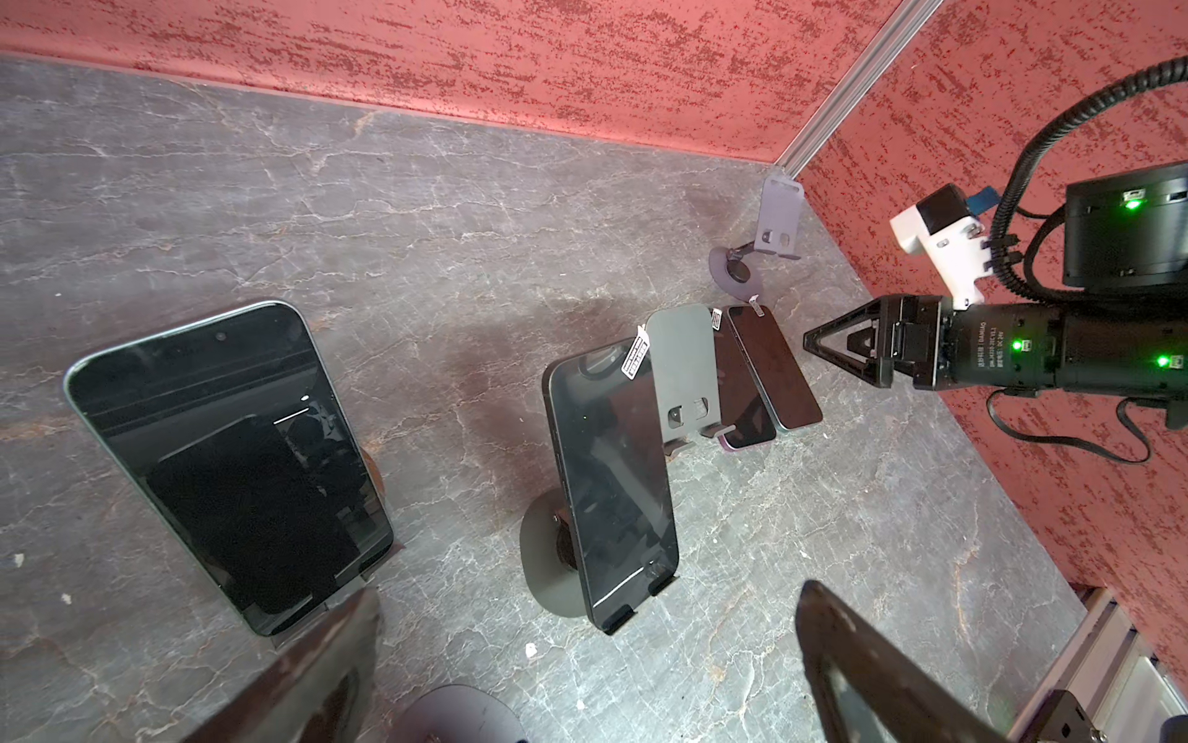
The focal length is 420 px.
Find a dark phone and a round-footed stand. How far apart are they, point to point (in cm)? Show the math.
Dark phone: pixel (225, 462), depth: about 17.0 cm
Round-footed stand: pixel (544, 564), depth: about 29.1 cm
Offset in the image plane: about 14.9 cm
Depth offset = 29.1 - 17.0 = 12.1 cm
Total distance = sqrt(offset in the image plane^2 + depth offset^2) = sqrt(14.9^2 + 12.1^2) = 19.2 cm
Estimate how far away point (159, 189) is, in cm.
31.3
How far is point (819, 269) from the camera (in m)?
0.632
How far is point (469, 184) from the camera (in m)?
0.438
